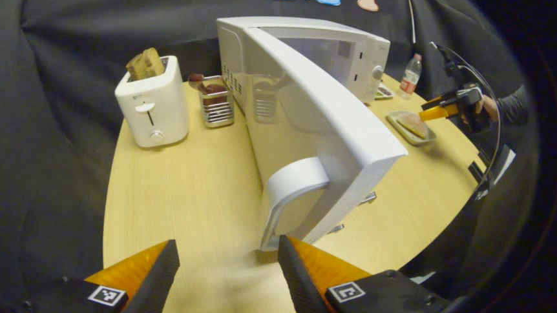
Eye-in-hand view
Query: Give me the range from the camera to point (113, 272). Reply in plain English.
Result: The camera is 0.070 m from point (113, 272).
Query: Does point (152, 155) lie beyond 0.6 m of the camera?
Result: no
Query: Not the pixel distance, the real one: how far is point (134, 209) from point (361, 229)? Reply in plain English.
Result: 0.420 m or so.
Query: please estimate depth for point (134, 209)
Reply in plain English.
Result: Depth: 0.298 m.
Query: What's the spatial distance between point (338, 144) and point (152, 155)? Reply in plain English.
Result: It comes to 0.423 m.
